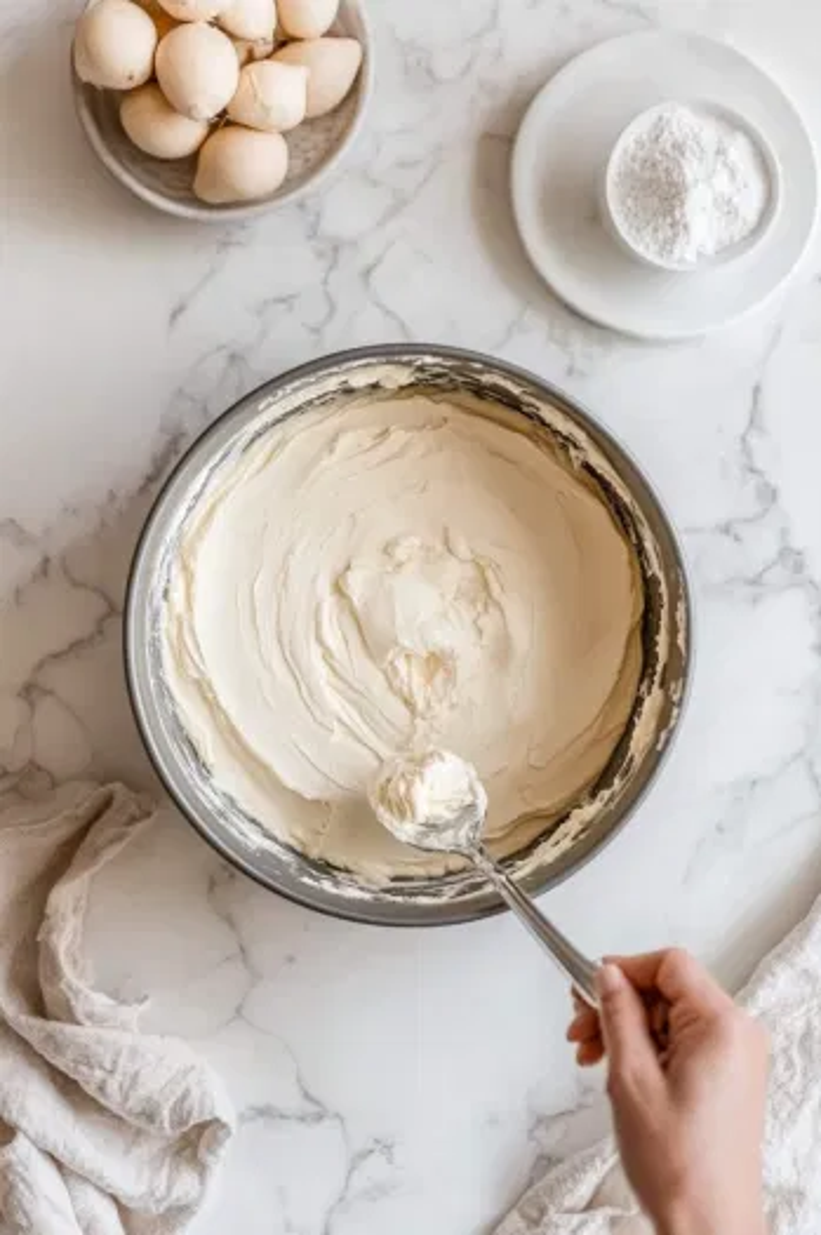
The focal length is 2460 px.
<question>Set the gripper width for the white egg at (x=198, y=69): how wide is it?</question>
<answer>That'd be about 1.7 in.</answer>
<question>Determine the physical width of the white plate.</question>
<answer>Approximately 5.9 in.</answer>
<question>Give me the range from the camera to the white egg at (x=198, y=69).</question>
<answer>43.8 in from the camera.</answer>
<question>Planning a pinch grasp: is the small white bowl at (x=706, y=259) narrower than the 6 in finger gap?</question>
<answer>yes</answer>
<question>Is the breadth of the metal mixing bowl at (x=643, y=718) smaller than 18 in?</question>
<answer>yes</answer>
